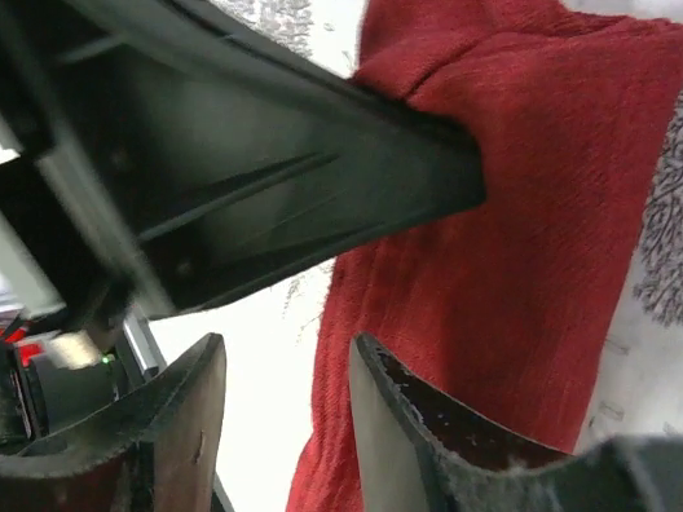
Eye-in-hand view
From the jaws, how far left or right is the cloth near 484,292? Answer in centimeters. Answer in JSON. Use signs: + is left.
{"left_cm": -4.5}

